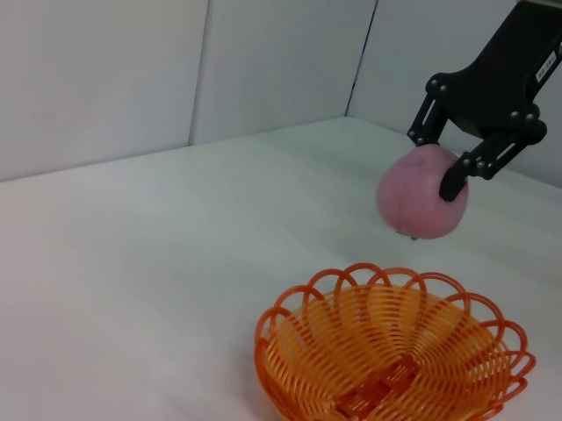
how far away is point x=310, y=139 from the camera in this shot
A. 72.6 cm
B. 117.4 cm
A
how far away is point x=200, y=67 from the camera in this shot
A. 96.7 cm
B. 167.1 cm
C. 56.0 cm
C
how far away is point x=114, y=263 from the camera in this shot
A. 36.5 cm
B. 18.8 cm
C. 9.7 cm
A
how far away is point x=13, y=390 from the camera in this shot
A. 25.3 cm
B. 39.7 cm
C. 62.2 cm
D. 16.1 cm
A
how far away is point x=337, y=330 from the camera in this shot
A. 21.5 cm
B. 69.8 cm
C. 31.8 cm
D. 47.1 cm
C
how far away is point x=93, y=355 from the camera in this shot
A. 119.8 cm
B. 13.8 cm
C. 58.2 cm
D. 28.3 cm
D
